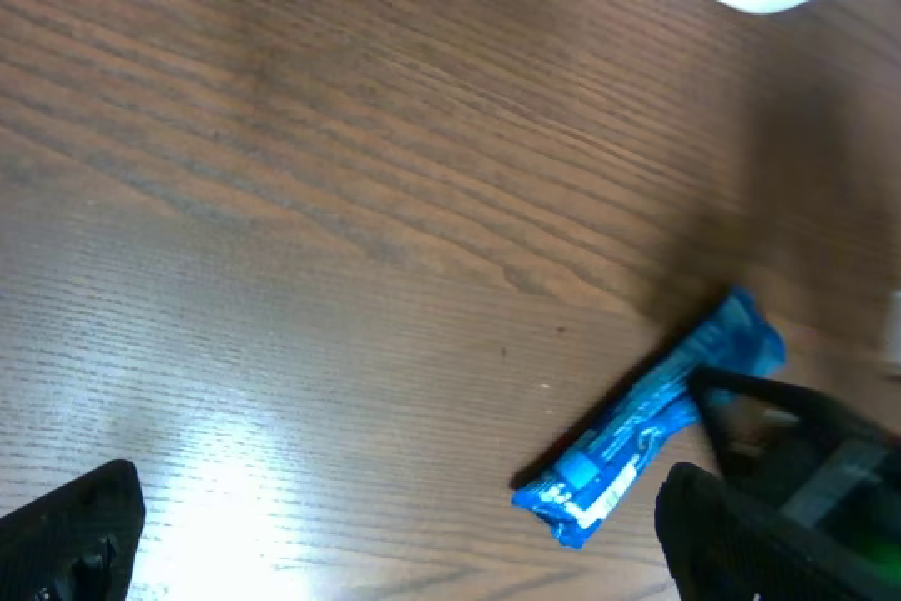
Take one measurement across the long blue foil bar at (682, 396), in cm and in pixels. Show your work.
Physical size ≈ 18.8 cm
Opposite edges: (548, 521), (765, 321)
Size in the image = √((765 - 548)² + (521 - 321)²) = 295 px
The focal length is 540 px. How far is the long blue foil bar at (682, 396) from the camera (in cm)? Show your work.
Distance from the camera = focal length × physical size / size in the image = 540 × 18.8 / 295 = 34.4 cm
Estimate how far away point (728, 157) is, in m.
0.327
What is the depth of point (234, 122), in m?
0.248
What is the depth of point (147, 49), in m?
0.233
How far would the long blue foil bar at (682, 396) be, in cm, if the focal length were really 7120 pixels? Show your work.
Distance from the camera = focal length × physical size / size in the image = 7120 × 18.8 / 295 = 453.7 cm
